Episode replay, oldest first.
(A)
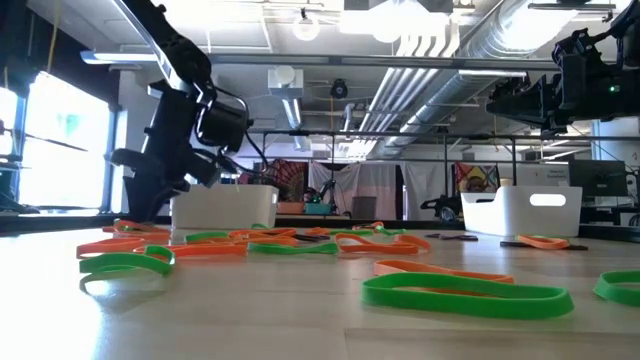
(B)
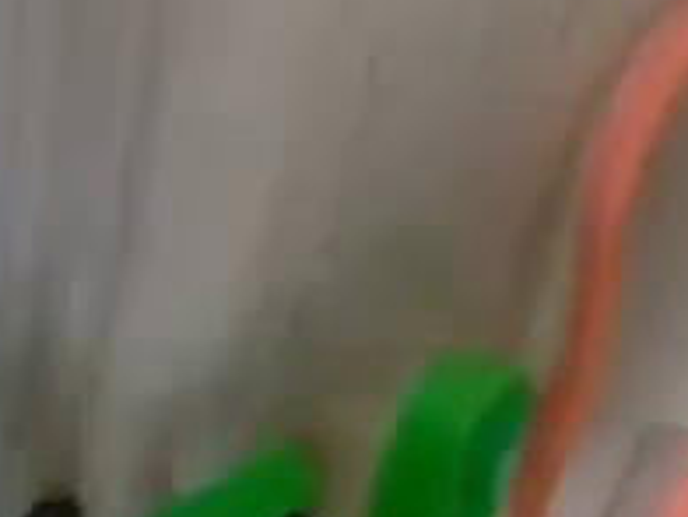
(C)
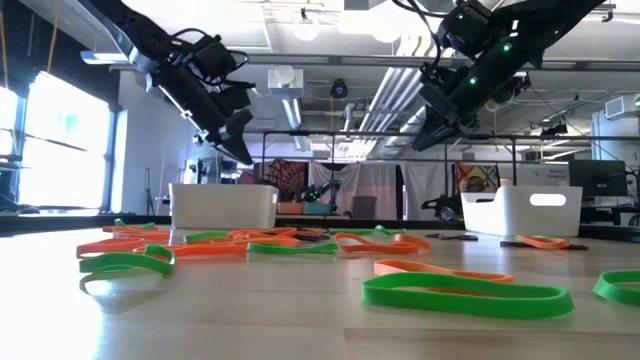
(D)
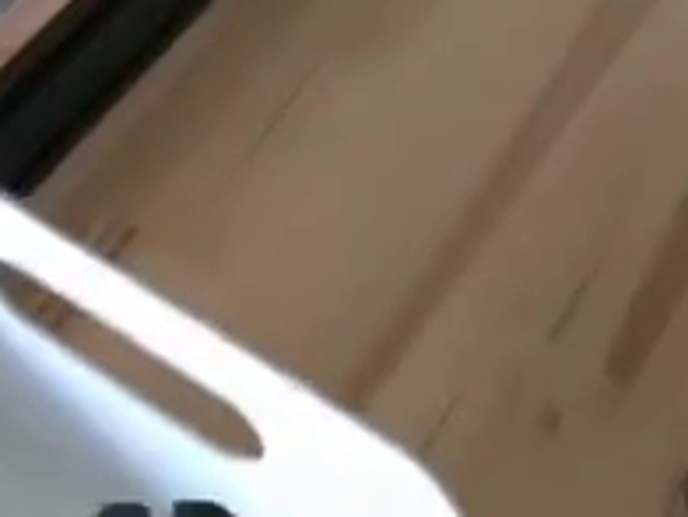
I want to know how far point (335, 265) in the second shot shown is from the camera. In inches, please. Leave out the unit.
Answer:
3.9
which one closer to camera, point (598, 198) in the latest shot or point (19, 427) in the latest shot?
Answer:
point (19, 427) in the latest shot
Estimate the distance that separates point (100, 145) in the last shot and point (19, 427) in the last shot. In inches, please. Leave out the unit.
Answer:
3.5
